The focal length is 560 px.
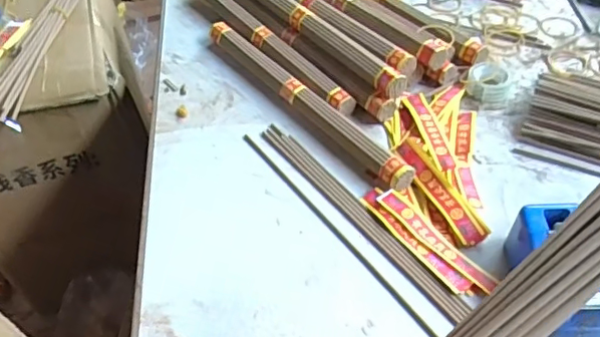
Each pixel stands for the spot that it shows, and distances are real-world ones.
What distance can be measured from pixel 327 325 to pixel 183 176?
20.4cm

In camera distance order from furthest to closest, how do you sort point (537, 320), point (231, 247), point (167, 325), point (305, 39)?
point (305, 39)
point (231, 247)
point (167, 325)
point (537, 320)

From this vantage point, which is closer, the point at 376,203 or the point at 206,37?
the point at 376,203

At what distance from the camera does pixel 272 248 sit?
0.478m

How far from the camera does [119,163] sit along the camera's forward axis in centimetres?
77.8

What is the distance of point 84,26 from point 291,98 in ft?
1.240

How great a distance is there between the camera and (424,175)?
0.510m

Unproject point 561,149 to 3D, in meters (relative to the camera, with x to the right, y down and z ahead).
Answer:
(0.252, -0.018, 0.539)

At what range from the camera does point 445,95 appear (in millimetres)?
590

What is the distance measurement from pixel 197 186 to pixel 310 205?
10.9 centimetres

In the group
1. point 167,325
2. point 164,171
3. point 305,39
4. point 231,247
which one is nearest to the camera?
point 167,325

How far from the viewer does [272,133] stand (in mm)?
572

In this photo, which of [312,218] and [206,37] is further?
[206,37]

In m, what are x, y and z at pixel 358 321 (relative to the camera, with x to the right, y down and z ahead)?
(0.045, 0.117, 0.428)

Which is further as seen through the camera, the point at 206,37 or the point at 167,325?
the point at 206,37

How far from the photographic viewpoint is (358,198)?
1.667 ft

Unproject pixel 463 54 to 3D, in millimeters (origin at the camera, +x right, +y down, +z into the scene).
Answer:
(182, -127, 626)

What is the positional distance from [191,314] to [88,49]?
461 millimetres

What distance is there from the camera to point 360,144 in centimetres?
54.3

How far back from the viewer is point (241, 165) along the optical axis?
0.543 m

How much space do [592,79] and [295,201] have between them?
0.361 m

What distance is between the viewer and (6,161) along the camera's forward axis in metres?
0.713

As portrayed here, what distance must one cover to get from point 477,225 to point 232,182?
8.80 inches
